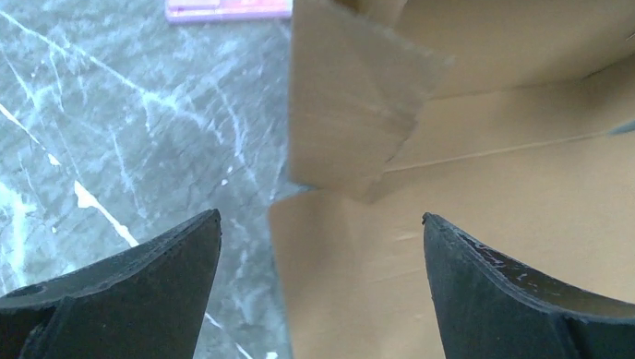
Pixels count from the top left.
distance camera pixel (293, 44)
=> 15.1 centimeters
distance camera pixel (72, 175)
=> 28.1 centimeters
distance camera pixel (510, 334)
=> 7.3 centimeters
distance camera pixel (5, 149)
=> 28.3 centimeters
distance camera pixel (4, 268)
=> 25.4 centimeters
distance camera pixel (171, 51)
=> 32.9 centimeters
